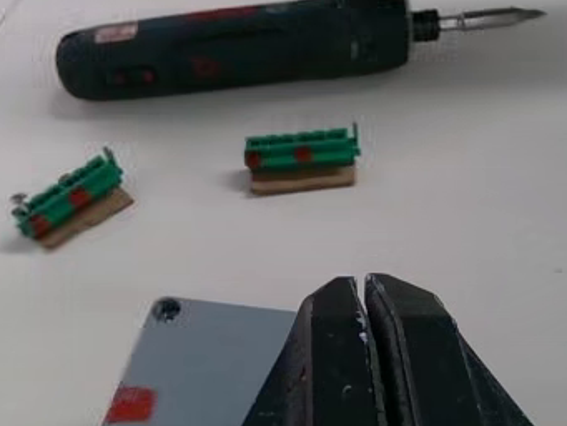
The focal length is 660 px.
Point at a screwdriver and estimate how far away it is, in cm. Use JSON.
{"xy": [333, 35], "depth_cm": 29.9}
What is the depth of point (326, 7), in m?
0.300
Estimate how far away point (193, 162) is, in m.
0.290
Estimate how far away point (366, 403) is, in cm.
6.5
